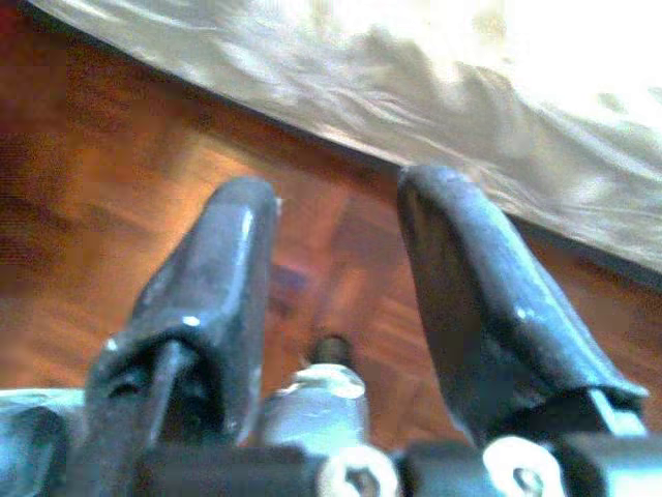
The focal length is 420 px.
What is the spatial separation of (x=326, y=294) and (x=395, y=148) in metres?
0.324

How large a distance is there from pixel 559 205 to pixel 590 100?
0.148 meters

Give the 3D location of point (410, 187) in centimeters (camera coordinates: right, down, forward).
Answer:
(1.7, -1.2, 8.9)

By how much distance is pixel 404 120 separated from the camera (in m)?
0.392

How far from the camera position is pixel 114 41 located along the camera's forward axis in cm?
44.7

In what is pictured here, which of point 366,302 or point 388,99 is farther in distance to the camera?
point 366,302

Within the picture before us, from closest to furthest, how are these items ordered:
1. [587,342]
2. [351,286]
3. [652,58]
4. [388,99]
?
1. [587,342]
2. [652,58]
3. [388,99]
4. [351,286]

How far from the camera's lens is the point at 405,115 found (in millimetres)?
383

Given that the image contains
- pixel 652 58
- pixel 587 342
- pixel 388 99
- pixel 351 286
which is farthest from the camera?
pixel 351 286

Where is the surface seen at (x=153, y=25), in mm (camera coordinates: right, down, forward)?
(-170, -211, 401)

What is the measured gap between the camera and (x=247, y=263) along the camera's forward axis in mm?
66

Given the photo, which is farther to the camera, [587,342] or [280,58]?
[280,58]

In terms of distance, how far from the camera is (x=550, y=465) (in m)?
0.055

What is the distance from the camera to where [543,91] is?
11.85 inches

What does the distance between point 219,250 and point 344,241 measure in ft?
2.077

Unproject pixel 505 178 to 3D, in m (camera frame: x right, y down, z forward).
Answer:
(0.174, -0.065, 0.412)

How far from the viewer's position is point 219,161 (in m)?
0.716

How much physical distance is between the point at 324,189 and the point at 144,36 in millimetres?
345

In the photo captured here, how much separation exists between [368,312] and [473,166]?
1.172 ft

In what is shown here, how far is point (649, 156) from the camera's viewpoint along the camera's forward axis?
0.315m

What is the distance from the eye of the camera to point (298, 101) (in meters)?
0.438

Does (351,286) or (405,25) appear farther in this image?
(351,286)

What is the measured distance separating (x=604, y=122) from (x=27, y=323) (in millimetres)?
961
